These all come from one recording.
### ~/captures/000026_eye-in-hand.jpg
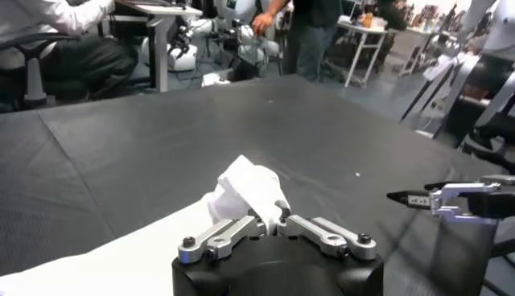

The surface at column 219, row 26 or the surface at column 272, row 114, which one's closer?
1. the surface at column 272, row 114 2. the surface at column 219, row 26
1.

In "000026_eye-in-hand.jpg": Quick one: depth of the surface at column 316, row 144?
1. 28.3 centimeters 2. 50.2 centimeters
2.

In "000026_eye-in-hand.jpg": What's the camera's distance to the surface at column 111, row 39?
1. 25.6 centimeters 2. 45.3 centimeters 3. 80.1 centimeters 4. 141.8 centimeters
4.

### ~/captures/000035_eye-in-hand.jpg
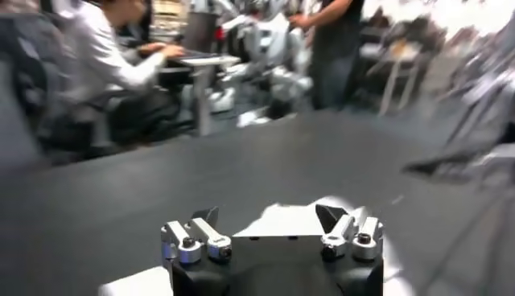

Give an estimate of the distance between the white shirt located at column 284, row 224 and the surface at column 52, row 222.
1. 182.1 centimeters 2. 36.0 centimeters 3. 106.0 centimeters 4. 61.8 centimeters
2.

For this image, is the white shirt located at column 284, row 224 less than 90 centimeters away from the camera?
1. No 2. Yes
2.

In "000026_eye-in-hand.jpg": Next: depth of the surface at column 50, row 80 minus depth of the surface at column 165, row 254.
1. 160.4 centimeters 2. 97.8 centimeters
2.

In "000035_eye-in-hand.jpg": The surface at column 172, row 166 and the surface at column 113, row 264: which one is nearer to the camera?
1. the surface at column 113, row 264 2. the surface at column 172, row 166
1.

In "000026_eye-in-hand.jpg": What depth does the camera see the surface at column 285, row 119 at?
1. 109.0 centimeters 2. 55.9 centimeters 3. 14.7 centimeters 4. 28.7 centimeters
2.

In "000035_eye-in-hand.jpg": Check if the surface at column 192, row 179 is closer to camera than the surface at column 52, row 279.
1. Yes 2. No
2.

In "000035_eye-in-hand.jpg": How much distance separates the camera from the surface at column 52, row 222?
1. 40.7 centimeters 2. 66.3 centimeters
1.

